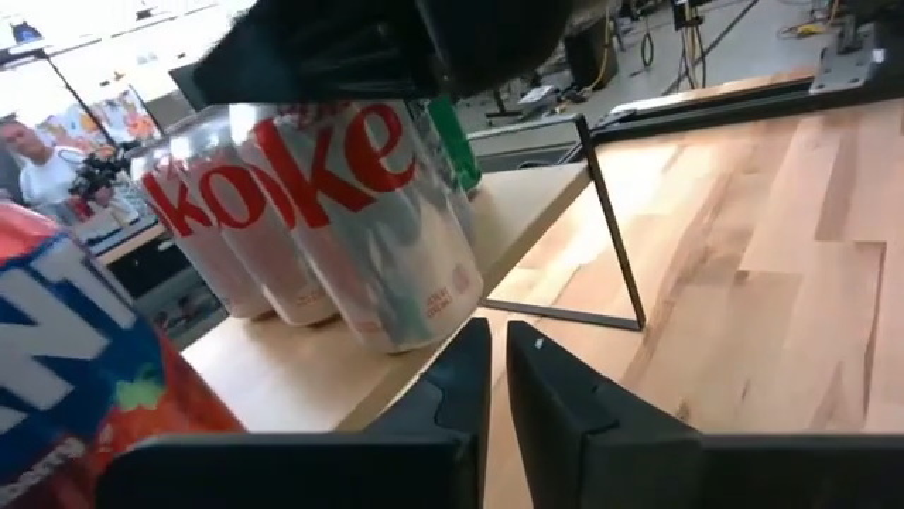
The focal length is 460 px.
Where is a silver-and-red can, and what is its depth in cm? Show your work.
Pixel: (377, 233)
Edge pixels: (300, 246), (424, 168)
Size in the image = sqrt((424 - 300)^2 + (246 - 168)^2) = 146 px
Physical size: about 5.6 cm
Depth = focal length * physical size / size in the image = 460 * 5.6 / 146 = 17.6 cm
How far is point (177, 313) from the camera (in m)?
2.69
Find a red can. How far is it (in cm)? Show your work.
Pixel: (187, 219)
Edge pixels: (144, 149), (249, 316)
Size in the image = sqrt((249 - 144)^2 + (316 - 149)^2) = 197 px
Physical size: about 11.3 cm
Depth = focal length * physical size / size in the image = 460 * 11.3 / 197 = 26.4 cm
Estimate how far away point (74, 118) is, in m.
3.13
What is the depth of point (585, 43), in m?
4.14
